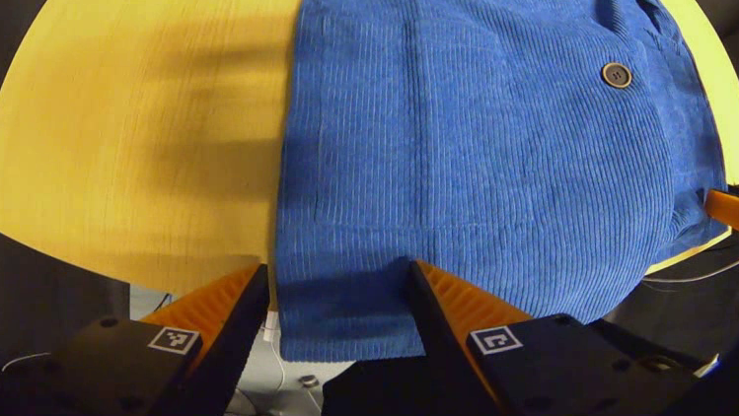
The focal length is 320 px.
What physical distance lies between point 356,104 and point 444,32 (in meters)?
0.078

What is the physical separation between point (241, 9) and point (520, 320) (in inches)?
10.11

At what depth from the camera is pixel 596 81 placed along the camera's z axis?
5.62 inches

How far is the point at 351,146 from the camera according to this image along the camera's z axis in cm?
15.5

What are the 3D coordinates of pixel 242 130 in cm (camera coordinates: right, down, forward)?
(-7.1, -4.8, 16.2)

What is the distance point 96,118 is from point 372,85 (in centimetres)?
20.0

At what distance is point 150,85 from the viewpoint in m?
0.160

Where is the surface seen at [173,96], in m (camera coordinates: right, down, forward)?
(-0.125, -0.078, 0.160)

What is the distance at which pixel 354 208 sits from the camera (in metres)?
0.154

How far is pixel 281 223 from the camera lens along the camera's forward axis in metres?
0.153

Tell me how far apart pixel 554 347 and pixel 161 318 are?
0.129 metres

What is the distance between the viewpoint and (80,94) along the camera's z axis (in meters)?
0.155

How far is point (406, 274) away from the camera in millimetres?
152

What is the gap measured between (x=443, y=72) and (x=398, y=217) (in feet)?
0.308

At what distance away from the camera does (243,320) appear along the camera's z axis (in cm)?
10.6

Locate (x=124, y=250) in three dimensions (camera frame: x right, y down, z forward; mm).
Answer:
(-151, 38, 155)

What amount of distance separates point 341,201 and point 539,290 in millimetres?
120

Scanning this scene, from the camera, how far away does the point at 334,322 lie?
151 millimetres
